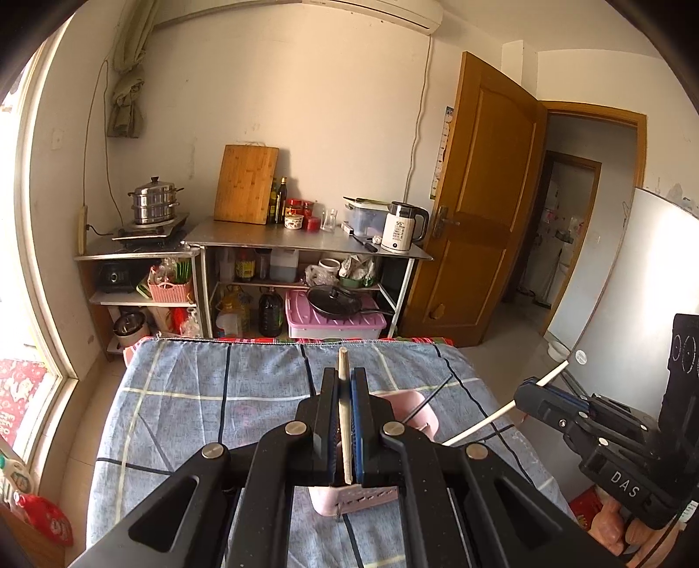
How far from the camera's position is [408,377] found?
1.815 ft

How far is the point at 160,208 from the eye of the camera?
0.991 metres

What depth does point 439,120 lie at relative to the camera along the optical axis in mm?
1365

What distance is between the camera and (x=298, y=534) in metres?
0.244

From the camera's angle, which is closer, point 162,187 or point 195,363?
point 195,363

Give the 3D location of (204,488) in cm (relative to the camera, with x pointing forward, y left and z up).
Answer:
(4.9, 3.6, -4.6)

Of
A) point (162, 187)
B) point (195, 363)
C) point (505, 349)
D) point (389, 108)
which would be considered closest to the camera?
point (195, 363)

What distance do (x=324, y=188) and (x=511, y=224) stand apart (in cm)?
123.0

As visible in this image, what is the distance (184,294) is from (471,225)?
1578mm

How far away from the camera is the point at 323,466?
0.225 ft

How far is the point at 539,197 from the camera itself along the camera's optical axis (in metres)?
2.367

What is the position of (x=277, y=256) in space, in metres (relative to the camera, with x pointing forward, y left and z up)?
(1.460, 0.385, 0.279)

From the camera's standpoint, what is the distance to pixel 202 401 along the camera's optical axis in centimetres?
39.9

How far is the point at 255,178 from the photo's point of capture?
4.200 feet

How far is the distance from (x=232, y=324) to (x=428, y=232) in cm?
121.5

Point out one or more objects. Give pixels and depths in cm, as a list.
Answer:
- cutting board (247, 184): 128.2 cm
- pink utensil basket (413, 404): 33.0 cm
- steamer pot (153, 206): 95.9 cm
- kettle (400, 227): 121.8 cm
- pale chopstick (343, 376): 12.0 cm
- wooden door (481, 210): 137.1 cm

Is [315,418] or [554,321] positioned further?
[554,321]

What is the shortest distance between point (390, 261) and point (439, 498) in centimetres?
164.0
